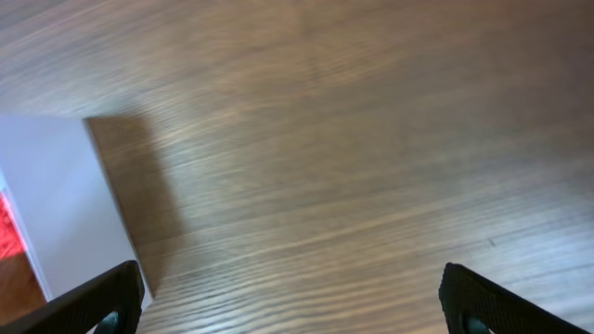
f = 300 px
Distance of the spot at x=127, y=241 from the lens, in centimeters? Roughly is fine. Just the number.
28
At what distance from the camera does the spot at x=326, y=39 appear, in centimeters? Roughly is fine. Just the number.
25
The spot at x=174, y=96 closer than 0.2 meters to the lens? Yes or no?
no
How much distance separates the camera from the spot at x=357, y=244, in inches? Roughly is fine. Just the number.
10
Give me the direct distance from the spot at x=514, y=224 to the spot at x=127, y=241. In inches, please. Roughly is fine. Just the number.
14
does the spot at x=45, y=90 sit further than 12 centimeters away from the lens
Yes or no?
yes
